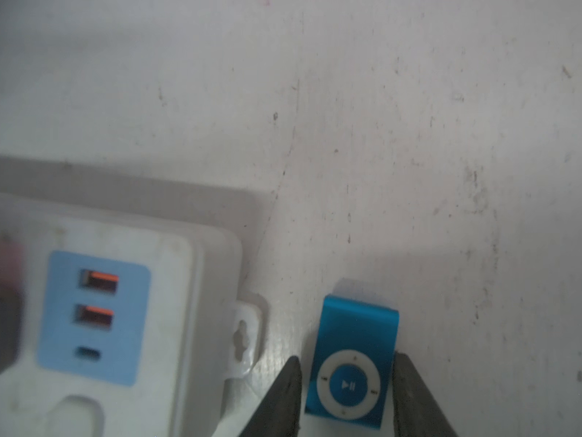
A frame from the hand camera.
claw tip to the power strip distance: 6.8 cm.
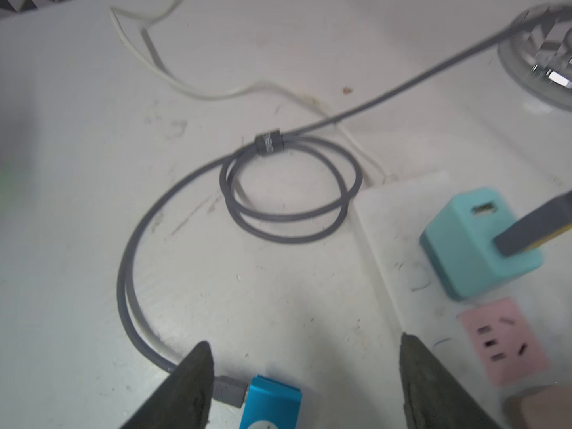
claw tip to the teal adapter seen at 473,269 distance: 10.0 cm.
